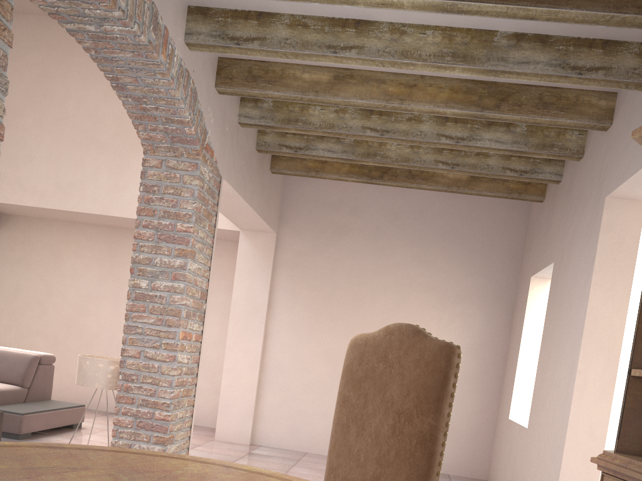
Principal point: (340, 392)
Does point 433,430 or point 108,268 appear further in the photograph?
point 108,268

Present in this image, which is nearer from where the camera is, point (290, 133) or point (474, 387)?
point (290, 133)

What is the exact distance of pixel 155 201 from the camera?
3.71 metres

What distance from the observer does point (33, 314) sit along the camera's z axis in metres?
7.02

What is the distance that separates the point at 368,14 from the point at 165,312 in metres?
2.10

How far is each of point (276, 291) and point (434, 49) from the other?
3.29 metres

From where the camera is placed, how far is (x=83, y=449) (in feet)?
5.03

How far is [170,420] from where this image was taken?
12.4 feet

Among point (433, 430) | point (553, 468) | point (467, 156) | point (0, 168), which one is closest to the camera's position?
point (433, 430)

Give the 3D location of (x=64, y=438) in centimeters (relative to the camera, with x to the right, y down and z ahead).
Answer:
(-248, 42, 511)

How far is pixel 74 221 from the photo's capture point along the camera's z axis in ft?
22.4

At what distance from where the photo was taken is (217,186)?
403cm

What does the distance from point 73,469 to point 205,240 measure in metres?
2.92

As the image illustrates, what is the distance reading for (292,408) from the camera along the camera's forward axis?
606 centimetres

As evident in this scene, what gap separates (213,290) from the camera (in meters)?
6.78

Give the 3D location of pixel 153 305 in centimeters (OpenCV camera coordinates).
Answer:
(-123, -57, 375)

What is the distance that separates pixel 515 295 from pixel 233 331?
2.93 m

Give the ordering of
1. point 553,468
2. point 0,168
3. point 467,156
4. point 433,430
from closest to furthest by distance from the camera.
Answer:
point 433,430
point 553,468
point 467,156
point 0,168

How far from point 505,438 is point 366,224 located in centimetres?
257

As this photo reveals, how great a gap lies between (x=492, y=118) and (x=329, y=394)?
3.17m

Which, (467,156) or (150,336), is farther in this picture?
(467,156)

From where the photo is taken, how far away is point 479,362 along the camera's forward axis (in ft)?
19.2

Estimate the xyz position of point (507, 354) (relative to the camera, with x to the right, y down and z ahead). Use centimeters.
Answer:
(170, -38, 578)
